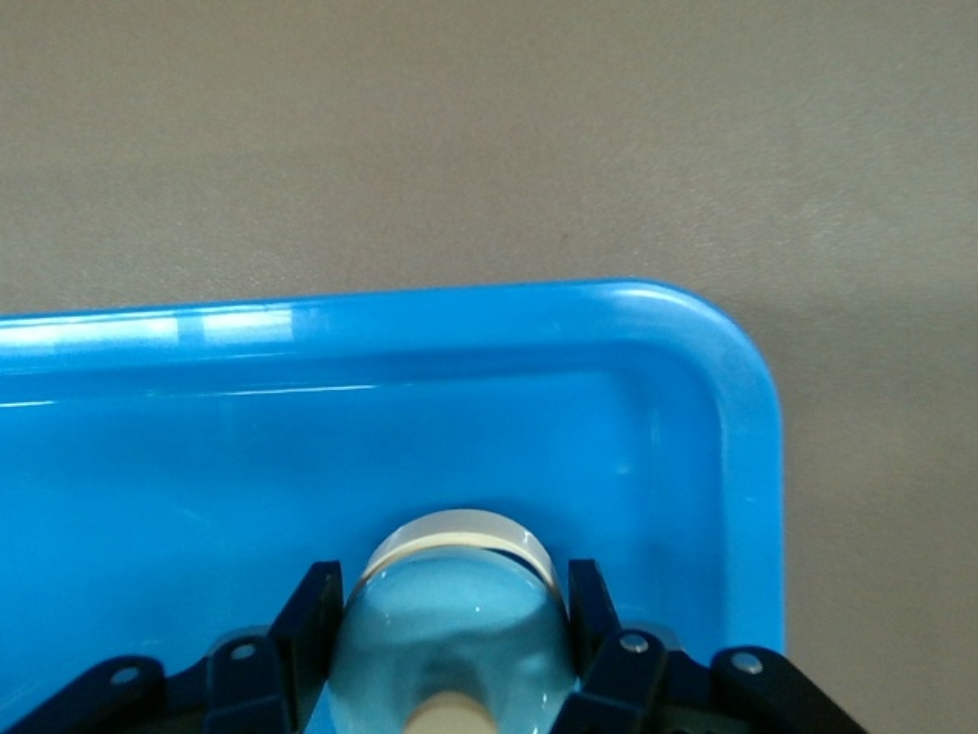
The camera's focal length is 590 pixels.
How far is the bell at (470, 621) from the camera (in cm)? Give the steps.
Actual span ≈ 5.3 cm
Endpoints: (343, 621), (567, 621)
Span in pixels = 567 - 343 = 224 px
Distance = focal length × actual span / span in pixels = 590 × 5.3 / 224 = 14.0 cm
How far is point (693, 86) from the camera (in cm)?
16.0
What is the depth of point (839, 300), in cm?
16.2
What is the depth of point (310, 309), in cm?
13.7
